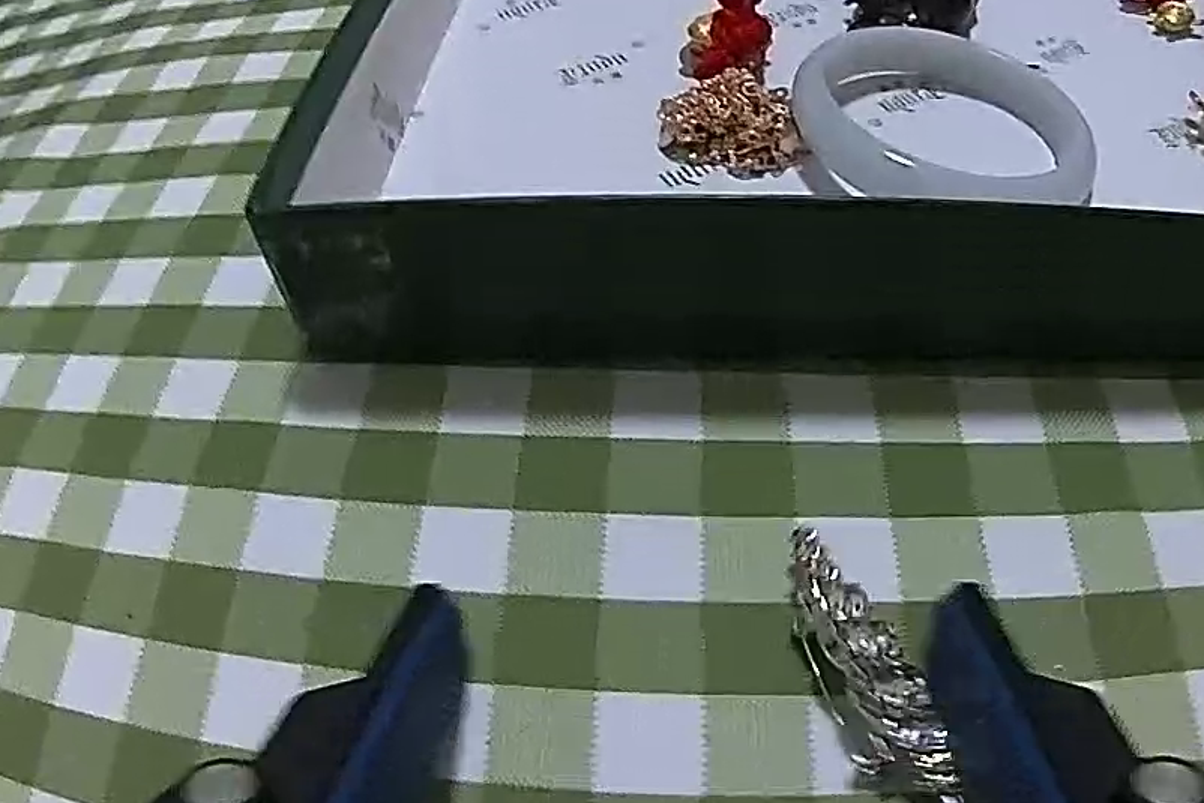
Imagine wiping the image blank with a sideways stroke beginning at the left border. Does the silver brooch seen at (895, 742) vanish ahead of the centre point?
No
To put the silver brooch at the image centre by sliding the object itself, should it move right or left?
Left
